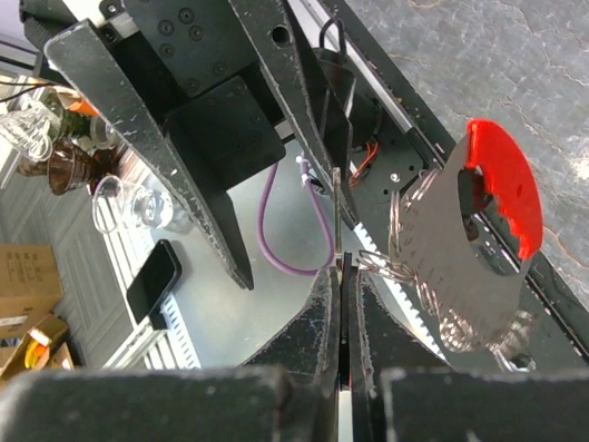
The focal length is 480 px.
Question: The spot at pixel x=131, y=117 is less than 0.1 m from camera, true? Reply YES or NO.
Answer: NO

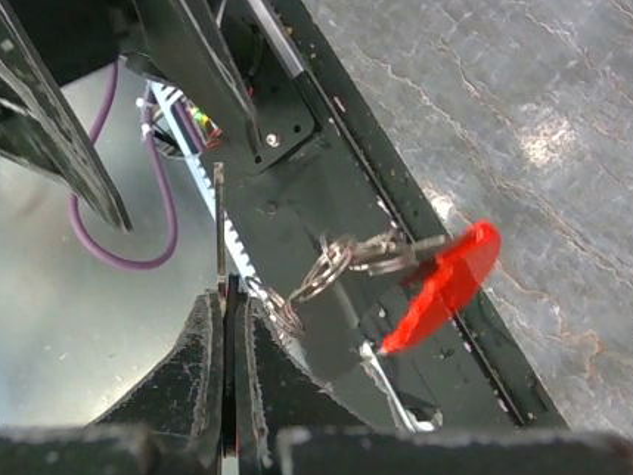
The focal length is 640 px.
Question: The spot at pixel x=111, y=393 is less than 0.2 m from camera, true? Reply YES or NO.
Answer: NO

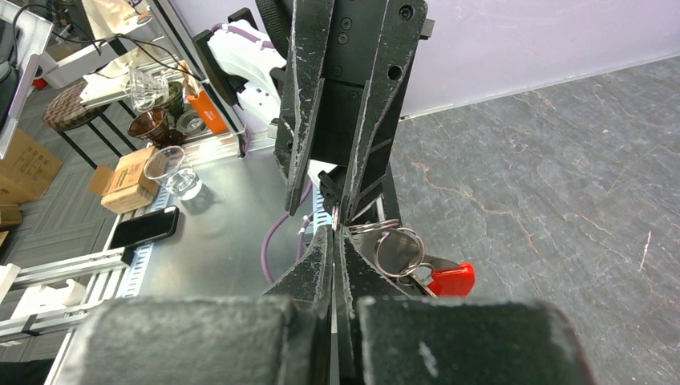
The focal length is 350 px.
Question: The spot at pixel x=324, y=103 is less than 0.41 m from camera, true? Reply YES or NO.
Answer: YES

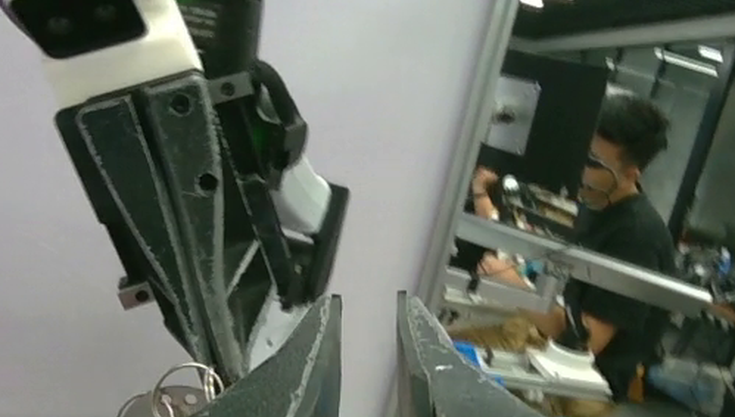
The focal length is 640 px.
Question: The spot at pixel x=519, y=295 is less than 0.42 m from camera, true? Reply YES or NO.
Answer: NO

